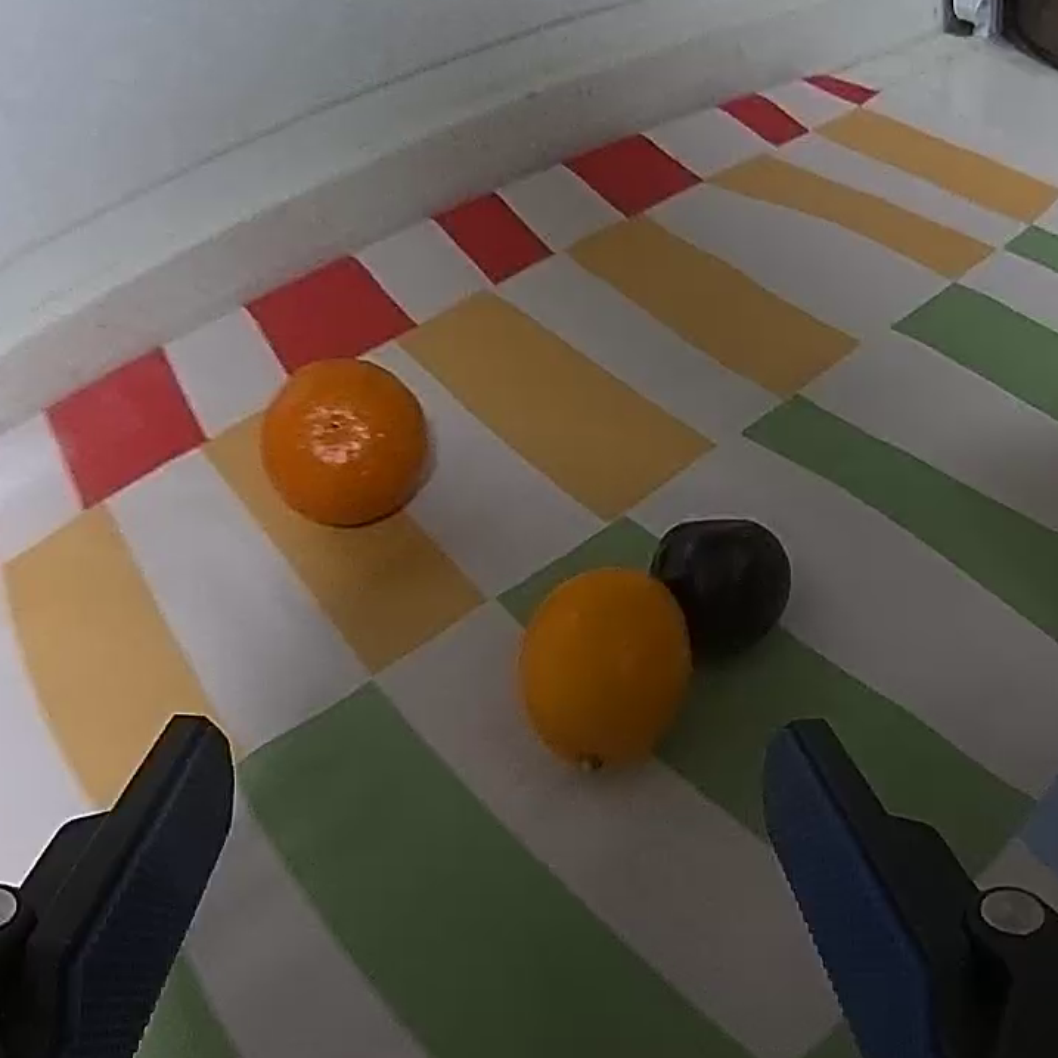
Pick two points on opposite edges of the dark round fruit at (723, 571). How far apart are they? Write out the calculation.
Physical size ≈ 2.7 cm
Edges: (697, 521), (758, 639)
Apparent size = √((758 - 697)² + (639 - 521)²) = 133 px
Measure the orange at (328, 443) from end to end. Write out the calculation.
Physical size ≈ 4.0 cm
Edges: (260, 443), (427, 443)
Apparent size = 427 - 260 = 167 px
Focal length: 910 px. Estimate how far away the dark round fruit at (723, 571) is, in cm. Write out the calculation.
Depth = focal length · physical size / apparent size = 910 · 2.7 / 133 = 18.5 cm
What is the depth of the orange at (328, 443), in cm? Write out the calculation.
Depth = focal length · physical size / apparent size = 910 · 4.0 / 167 = 21.8 cm
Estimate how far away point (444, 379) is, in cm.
26.4
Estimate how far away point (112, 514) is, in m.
0.25
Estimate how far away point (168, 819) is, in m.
0.09
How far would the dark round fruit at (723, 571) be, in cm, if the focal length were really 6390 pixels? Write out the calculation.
Depth = focal length · physical size / apparent size = 6390 · 2.7 / 133 = 129.7 cm
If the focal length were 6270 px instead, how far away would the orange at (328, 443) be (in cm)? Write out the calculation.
Depth = focal length · physical size / apparent size = 6270 · 4.0 / 167 = 150.2 cm
